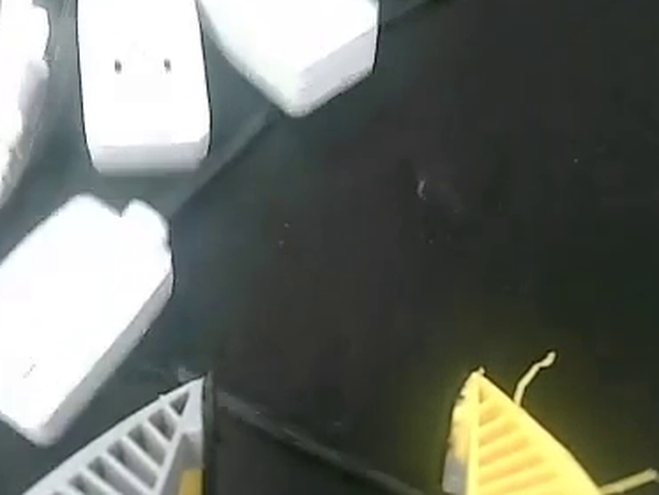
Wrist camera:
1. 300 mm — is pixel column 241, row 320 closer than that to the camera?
yep
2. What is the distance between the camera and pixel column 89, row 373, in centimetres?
I'd say 16.5 cm.
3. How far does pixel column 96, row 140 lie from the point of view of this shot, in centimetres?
19.4 cm.
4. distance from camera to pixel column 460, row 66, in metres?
Roughly 0.243 m.
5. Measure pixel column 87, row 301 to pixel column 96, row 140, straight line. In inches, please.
The distance is about 1.7 in.
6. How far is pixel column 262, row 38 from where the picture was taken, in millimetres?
207 mm or so.
